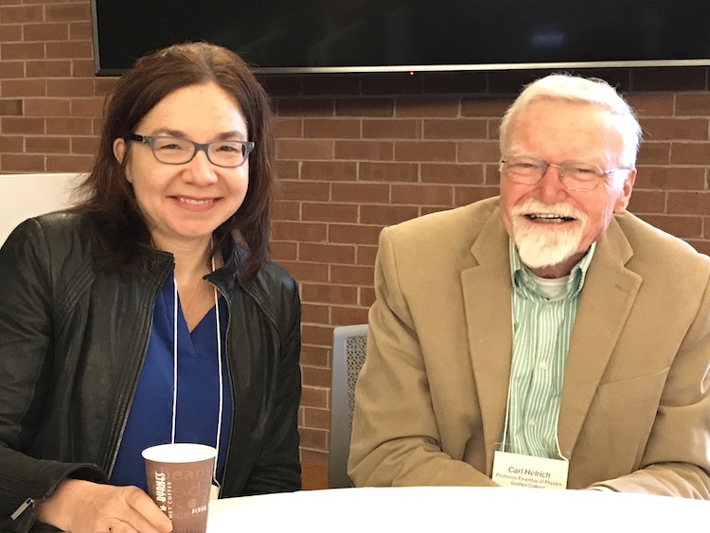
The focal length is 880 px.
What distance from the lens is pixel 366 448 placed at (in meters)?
1.91

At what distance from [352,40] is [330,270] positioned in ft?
3.33

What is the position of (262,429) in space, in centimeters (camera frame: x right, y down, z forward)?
(-21, 37, 199)

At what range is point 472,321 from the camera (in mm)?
1943

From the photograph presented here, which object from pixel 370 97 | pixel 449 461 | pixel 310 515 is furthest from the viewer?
pixel 370 97

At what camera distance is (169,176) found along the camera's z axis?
1.84 m

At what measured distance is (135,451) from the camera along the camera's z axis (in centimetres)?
182

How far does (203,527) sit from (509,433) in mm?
945

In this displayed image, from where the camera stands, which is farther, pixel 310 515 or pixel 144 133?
pixel 144 133

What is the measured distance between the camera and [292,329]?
210 centimetres

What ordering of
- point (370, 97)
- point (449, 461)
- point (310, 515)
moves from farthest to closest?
point (370, 97) → point (449, 461) → point (310, 515)

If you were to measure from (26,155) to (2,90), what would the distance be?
14.0 inches

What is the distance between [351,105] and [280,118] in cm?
35

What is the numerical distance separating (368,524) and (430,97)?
270cm

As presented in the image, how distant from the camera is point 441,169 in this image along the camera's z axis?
3750mm

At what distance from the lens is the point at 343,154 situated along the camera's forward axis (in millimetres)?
3908

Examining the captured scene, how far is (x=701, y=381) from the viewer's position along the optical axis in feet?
6.14

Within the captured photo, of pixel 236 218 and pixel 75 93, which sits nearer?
pixel 236 218

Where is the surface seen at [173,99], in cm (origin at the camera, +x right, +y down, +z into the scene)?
(-38, -35, 186)

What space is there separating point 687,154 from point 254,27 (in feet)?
6.12

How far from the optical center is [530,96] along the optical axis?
1.99 meters

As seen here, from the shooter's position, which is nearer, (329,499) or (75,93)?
(329,499)

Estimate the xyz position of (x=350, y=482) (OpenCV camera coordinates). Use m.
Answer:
(-0.01, 0.51, 2.07)
